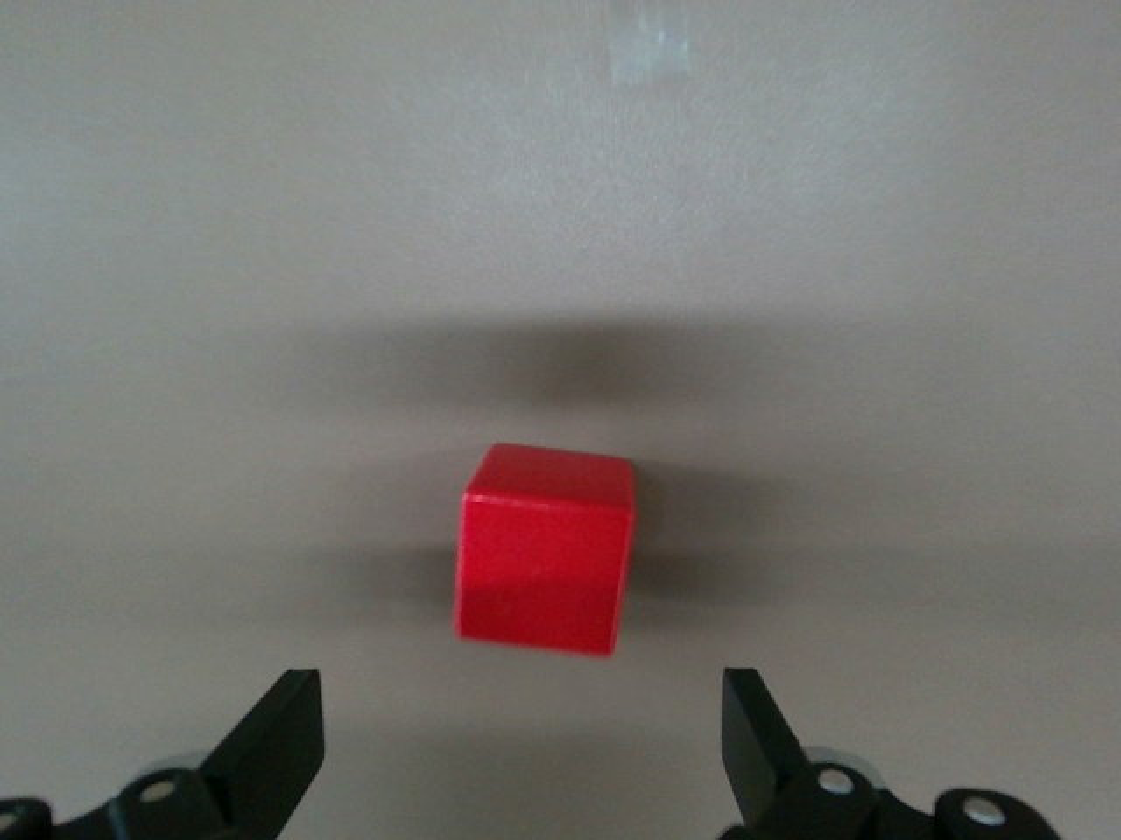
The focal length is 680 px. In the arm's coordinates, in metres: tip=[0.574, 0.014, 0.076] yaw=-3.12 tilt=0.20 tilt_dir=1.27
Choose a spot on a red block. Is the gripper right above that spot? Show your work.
Red block: pixel (547, 524)
Where the gripper would land: (539, 600)
Offset right in the image ≈ 0.003 m
Offset up in the image ≈ 0.024 m
Image right, in the arm's axes = (cos(yaw), sin(yaw)) = (cos(-3.12), sin(-3.12)) = (-1.000, -0.022)
Image up, in the arm's axes = (-sin(yaw), cos(yaw)) = (0.022, -1.000)
Move = offset right * image right + offset up * image up = 0.003 * (-1.000, -0.022) + 0.024 * (0.022, -1.000) = (-0.002, -0.024) m
Goal = tip + move = (0.574, 0.014) + (-0.002, -0.024) = (0.572, -0.010) m
Distance to move = sqrt((-0.002)^2 + (-0.024)^2) = 0.024 m
Lined up (within 0.02 m)? 0.024 >= 0.02, so no
